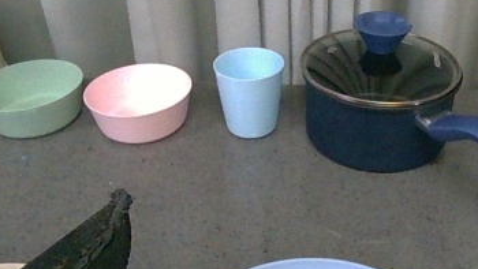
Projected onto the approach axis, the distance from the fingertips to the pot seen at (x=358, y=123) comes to 37.1 cm.
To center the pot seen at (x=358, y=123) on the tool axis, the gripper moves 4.1 cm to the right and 22.0 cm down.
